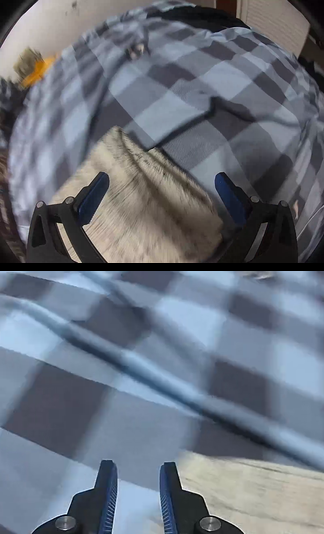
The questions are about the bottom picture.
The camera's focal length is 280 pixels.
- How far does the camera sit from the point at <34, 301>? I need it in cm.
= 33.1
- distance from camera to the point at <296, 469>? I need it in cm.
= 25.8
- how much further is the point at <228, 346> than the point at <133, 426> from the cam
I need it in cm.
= 8.9
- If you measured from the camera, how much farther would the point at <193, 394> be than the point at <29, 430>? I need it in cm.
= 4.9
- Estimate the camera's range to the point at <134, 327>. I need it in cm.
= 33.5
